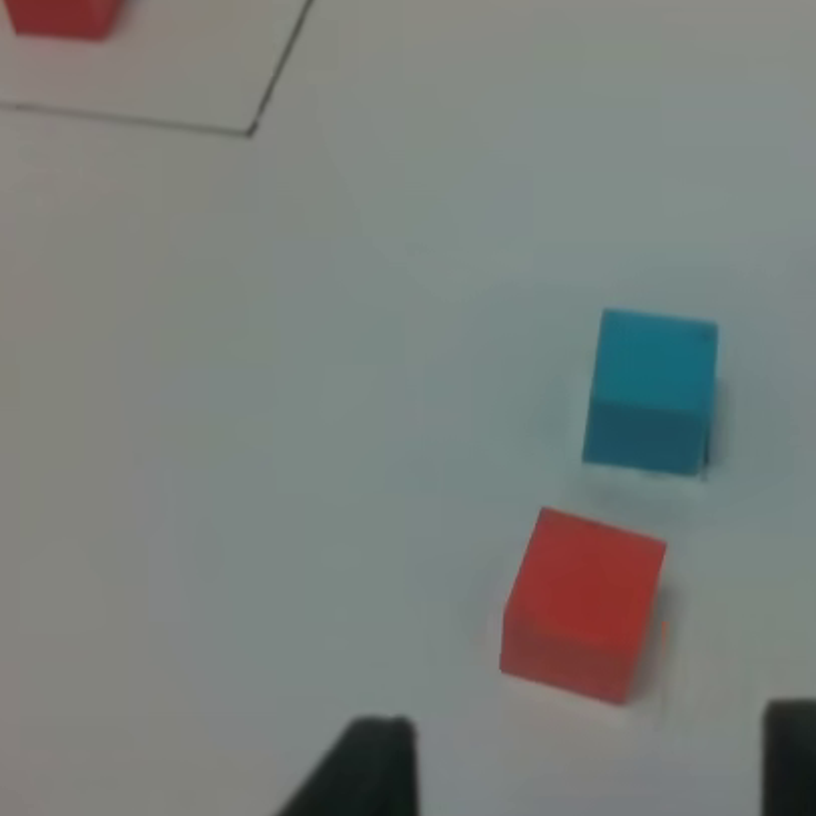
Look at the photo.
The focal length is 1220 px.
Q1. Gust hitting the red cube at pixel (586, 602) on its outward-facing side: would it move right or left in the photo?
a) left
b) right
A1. a)

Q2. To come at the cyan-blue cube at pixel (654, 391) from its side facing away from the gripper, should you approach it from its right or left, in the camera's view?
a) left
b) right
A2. b)

